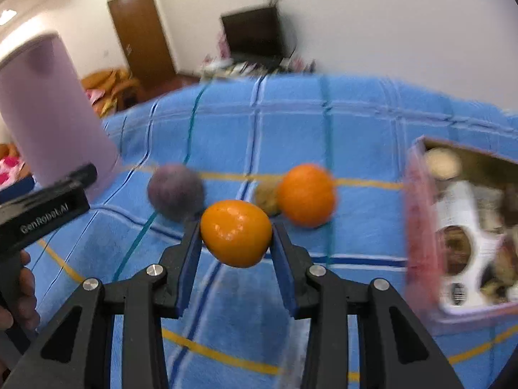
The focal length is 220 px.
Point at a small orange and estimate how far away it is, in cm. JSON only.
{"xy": [236, 229], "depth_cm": 10.2}
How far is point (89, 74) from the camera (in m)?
3.101
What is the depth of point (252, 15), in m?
1.434
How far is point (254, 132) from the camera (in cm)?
23.6
